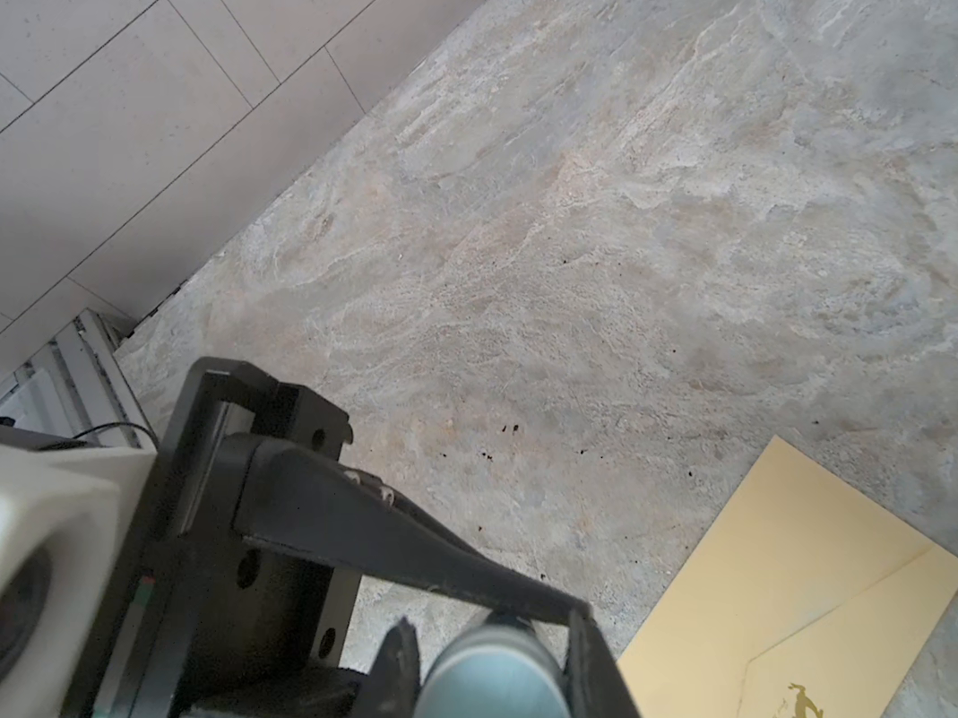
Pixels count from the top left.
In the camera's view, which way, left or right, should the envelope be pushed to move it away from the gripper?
Right
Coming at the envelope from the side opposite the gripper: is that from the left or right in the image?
Right
